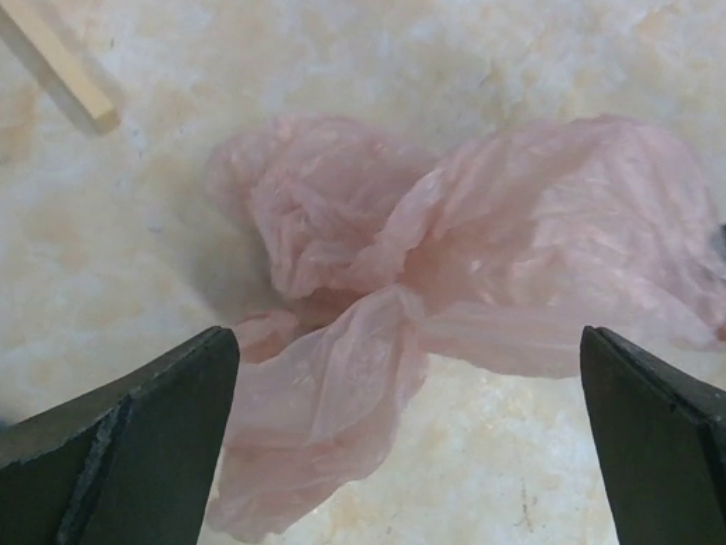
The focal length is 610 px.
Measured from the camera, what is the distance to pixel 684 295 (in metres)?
0.23

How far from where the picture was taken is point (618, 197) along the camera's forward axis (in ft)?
0.72

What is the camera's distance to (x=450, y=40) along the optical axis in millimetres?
401

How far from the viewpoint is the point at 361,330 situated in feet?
0.75

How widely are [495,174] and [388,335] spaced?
7.3 cm

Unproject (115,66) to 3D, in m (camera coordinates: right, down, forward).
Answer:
(-0.139, -0.116, 0.349)

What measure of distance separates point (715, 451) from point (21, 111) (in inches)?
14.16

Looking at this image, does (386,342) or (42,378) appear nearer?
(386,342)

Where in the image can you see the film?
(476, 242)

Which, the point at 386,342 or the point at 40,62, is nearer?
the point at 386,342

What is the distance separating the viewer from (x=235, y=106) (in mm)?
360

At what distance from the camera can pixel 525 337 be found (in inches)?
8.78

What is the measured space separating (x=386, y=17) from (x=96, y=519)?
36.9 cm

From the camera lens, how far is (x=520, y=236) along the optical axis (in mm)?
217

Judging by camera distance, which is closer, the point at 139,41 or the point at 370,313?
the point at 370,313

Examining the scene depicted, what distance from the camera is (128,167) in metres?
0.34

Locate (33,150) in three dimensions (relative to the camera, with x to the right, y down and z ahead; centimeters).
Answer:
(-17.4, -6.5, 33.2)

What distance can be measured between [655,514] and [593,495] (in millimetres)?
301
